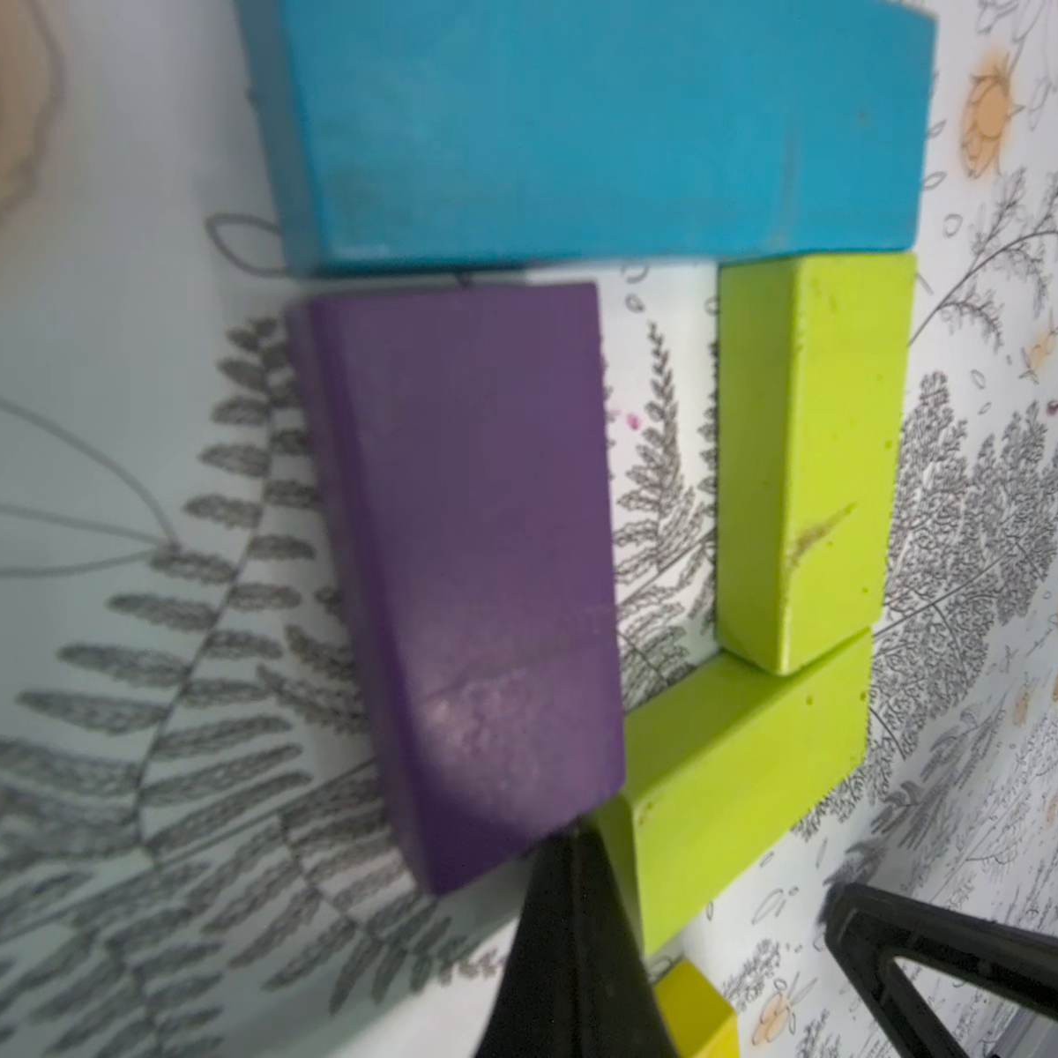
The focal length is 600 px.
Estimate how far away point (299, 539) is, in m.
0.06
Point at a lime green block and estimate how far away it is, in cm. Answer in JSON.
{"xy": [815, 317], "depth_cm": 8.1}
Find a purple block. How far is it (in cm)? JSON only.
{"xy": [450, 383], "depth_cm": 5.4}
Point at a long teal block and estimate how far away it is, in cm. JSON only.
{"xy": [480, 134], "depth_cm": 5.1}
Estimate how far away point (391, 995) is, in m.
0.08
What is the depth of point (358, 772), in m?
0.07
